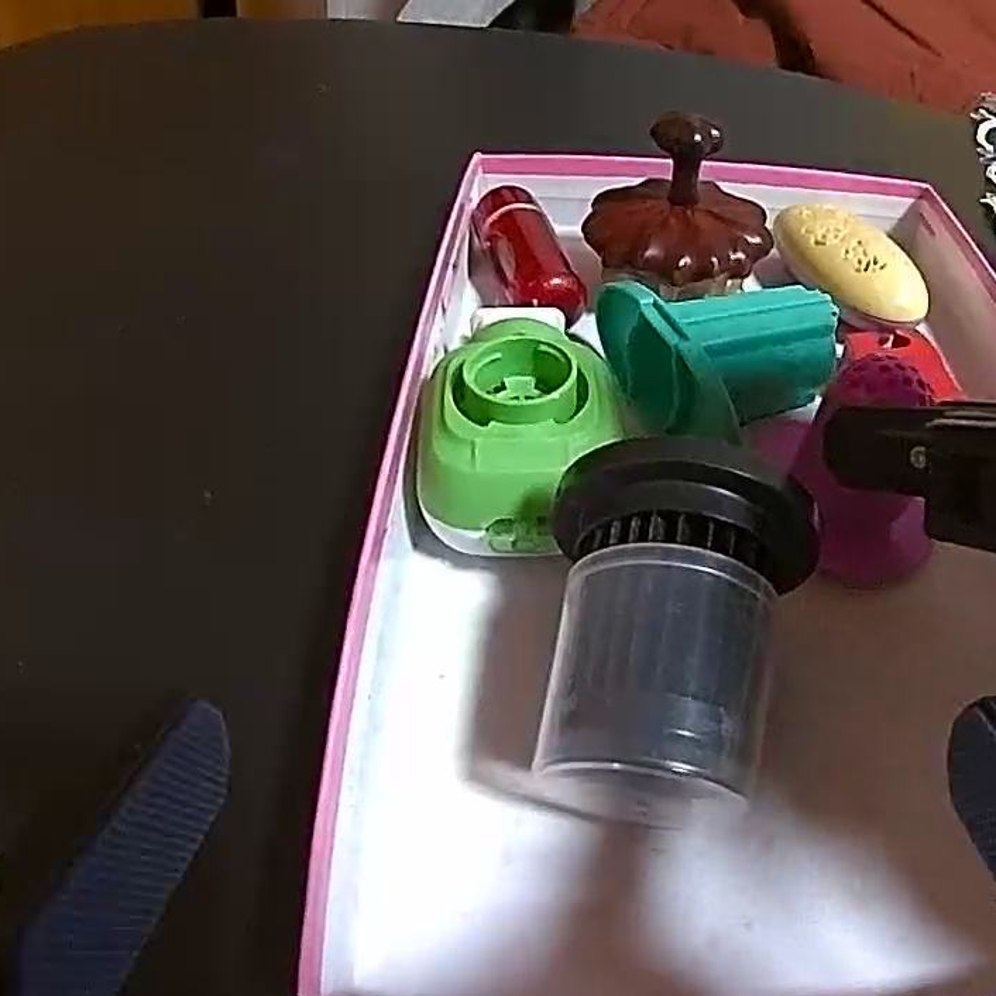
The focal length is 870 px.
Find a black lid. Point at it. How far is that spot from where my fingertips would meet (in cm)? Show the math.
Where the fingertips would meet: at (583, 671), depth ≈ 13.1 cm
Black lid: at (675, 493), depth ≈ 16.8 cm
Ahead = object depth - fingertip depth = 16.8 - 13.1 = 3.7 cm
Right of the fingertips ≈ 1.8 cm
Down from the fingertips ≈ -2.6 cm
Straight-line distance = sqrt(ahead^2 + right^2 + down^2) = sqrt(3.7^2 + 1.8^2 + (-2.6)^2) = 4.9 cm
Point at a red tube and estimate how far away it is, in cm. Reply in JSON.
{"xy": [518, 237], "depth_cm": 29.4}
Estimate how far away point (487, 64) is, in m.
0.474
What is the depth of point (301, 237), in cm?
32.7
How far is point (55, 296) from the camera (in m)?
0.296
